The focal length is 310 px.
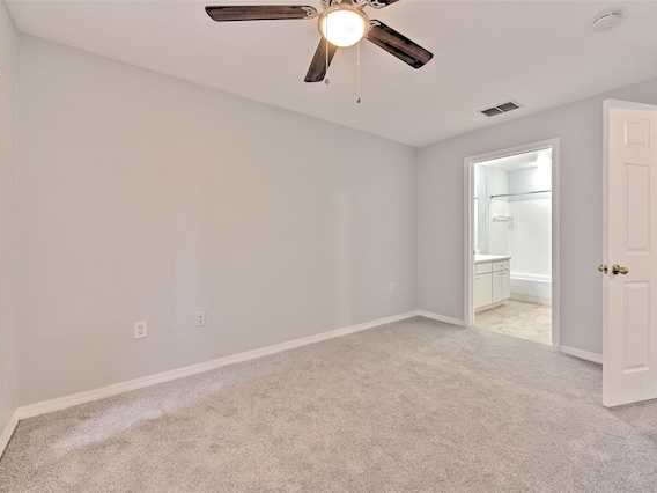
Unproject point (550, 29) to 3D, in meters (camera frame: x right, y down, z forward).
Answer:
(1.40, -1.36, 1.85)

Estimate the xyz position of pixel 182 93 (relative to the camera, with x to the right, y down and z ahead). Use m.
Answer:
(-1.20, -1.27, 2.60)

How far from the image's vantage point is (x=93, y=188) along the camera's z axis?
89.6 inches

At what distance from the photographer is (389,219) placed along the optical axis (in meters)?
4.09

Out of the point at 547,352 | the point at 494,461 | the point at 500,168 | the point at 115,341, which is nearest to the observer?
the point at 494,461

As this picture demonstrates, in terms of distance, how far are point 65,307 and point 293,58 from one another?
236cm

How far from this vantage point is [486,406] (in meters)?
2.01

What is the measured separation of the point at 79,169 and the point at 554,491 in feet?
10.9

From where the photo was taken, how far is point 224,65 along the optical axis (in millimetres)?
2372

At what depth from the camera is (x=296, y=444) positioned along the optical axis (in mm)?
1704

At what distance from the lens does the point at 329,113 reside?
3276 mm

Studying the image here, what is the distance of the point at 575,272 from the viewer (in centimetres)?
284

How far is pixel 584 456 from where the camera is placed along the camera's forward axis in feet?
4.99

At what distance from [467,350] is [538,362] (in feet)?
1.97

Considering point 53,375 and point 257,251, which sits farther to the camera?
point 257,251

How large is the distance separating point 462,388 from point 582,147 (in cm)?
250

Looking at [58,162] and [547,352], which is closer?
[58,162]

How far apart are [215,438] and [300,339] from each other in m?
1.53

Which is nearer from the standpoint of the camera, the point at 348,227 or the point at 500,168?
the point at 348,227

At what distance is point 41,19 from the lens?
193cm

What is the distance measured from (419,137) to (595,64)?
193 centimetres

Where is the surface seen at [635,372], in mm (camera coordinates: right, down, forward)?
(2099, 855, 1978)

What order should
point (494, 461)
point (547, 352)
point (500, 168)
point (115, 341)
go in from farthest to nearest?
point (500, 168) → point (547, 352) → point (115, 341) → point (494, 461)
